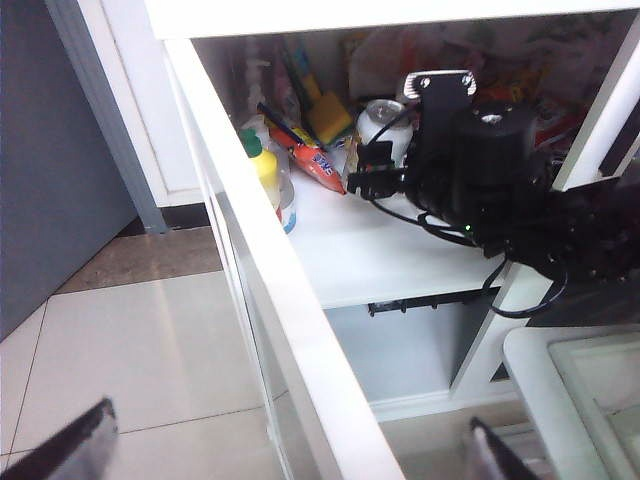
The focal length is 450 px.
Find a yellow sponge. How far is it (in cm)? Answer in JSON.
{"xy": [330, 119], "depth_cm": 89.3}
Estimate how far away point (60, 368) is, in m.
1.184
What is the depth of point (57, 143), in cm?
112.8
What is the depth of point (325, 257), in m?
0.735
